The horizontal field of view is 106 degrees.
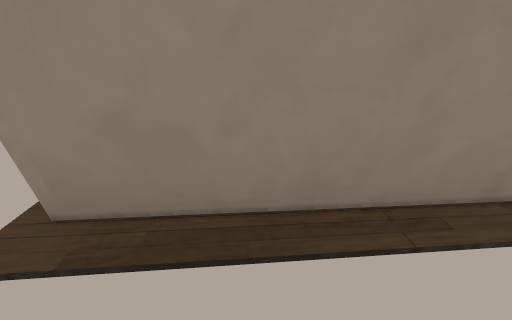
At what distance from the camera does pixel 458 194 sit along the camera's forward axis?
4.422 feet

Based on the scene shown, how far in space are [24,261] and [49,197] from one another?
1.033ft

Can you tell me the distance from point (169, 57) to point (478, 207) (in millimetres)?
2121

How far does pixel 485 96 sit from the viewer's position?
3.343 ft

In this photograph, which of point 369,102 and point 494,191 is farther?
point 494,191

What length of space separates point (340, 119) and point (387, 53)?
0.337 meters

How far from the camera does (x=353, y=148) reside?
1.098 meters

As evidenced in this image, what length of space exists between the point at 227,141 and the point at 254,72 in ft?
1.165

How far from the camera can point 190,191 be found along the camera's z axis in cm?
113.8

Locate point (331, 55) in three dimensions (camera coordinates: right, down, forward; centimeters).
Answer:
(33.3, -46.1, 86.1)

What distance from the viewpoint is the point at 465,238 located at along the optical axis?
1.117 m

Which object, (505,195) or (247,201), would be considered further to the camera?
(505,195)

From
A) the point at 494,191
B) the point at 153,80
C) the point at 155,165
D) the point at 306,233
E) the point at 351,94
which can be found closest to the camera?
the point at 153,80

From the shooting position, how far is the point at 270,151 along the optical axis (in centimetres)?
106.0

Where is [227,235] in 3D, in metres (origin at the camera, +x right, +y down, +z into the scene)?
(-0.159, 0.421, 1.090)

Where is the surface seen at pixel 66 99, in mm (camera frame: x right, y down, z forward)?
(-825, -264, 851)

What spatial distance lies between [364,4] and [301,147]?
0.650 metres

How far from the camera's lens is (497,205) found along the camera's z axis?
138.2 cm

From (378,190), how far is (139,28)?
1518mm

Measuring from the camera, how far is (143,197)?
1129 millimetres

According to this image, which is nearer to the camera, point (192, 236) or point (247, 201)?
point (192, 236)

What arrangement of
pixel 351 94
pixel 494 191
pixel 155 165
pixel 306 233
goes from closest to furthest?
pixel 351 94 < pixel 155 165 < pixel 306 233 < pixel 494 191

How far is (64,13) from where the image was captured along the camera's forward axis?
715 mm
